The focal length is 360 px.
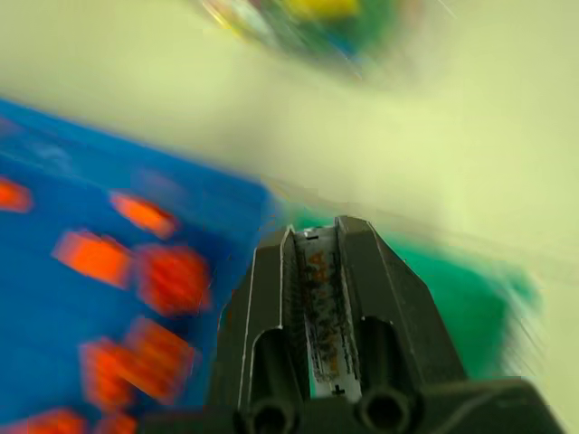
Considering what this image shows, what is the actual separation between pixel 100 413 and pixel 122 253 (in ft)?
0.284

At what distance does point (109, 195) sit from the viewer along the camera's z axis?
233mm

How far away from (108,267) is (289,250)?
0.167 meters

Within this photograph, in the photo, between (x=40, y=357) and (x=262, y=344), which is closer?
(x=262, y=344)

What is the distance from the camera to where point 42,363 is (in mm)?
190

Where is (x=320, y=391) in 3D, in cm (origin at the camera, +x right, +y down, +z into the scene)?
(1.0, 4.7, 9.6)

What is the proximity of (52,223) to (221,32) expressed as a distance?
0.213 m

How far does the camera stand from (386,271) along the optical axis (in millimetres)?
69

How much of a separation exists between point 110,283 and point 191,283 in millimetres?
48

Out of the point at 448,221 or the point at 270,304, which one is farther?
the point at 448,221

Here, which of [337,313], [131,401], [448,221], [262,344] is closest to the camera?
[262,344]

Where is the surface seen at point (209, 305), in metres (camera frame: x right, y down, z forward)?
(-0.045, 0.052, 0.210)

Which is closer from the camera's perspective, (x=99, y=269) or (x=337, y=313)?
(x=337, y=313)

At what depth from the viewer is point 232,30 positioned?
0.311 m

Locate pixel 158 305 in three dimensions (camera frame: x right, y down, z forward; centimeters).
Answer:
(-7.3, 5.1, 20.5)

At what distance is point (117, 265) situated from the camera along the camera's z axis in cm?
21.4

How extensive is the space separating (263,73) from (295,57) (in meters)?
0.030

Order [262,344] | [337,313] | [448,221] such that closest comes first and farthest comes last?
[262,344] → [337,313] → [448,221]

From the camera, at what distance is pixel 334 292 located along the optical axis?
0.303ft

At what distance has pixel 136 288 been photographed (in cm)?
21.1

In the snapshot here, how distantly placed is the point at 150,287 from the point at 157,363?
41 millimetres

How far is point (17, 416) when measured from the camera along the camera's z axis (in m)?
0.180

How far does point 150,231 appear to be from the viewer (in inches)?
8.93
